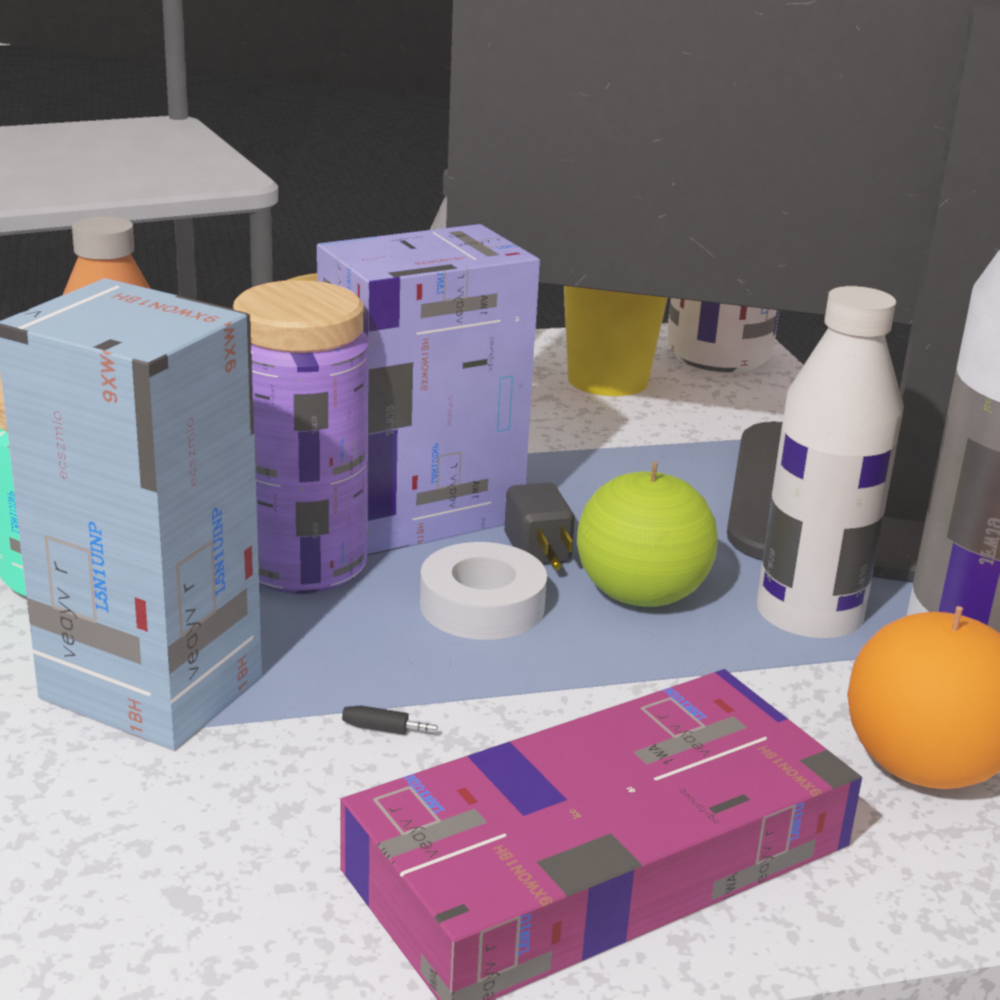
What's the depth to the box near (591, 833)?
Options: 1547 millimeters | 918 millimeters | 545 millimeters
545 millimeters
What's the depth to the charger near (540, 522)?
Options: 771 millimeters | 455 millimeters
771 millimeters
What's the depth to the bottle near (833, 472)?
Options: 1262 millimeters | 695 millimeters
695 millimeters
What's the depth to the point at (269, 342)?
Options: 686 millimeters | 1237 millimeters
686 millimeters
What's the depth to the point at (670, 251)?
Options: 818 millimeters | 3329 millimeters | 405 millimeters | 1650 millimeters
818 millimeters
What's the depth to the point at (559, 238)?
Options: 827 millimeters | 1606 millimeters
827 millimeters
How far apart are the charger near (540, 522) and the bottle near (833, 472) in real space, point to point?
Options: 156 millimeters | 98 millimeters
156 millimeters
